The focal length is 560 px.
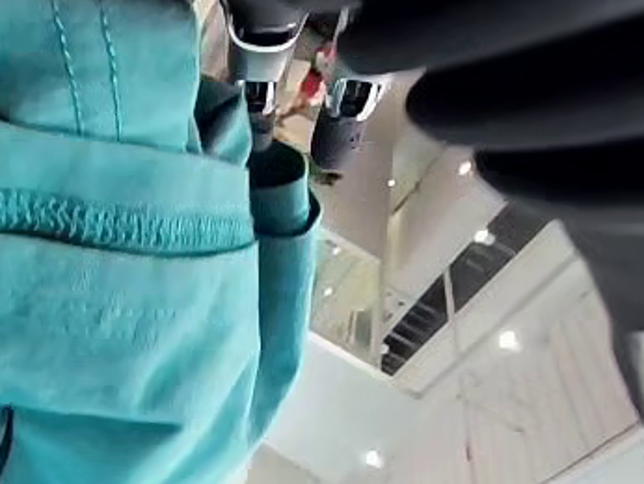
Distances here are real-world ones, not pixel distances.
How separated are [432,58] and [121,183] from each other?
1.87 inches

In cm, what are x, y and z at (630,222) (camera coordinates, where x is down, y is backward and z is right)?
(-0.2, -5.5, 2.8)

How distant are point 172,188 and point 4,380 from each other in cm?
3.9

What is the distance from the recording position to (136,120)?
0.079m

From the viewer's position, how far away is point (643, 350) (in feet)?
0.223

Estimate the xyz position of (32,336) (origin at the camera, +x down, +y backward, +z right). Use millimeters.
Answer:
(14, -80, -43)

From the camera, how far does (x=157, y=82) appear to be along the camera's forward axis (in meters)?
0.078

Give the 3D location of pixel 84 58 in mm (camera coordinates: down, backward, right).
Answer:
(-25, -73, -32)

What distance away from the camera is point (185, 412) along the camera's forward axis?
3.84 inches

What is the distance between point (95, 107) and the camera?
2.98 inches

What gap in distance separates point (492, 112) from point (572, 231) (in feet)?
0.054

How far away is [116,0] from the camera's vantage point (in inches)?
2.87

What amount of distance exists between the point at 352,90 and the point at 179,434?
10.1cm

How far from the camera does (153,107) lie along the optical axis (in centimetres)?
7.9

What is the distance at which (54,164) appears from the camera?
0.075 meters

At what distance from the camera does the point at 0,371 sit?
8.1 cm
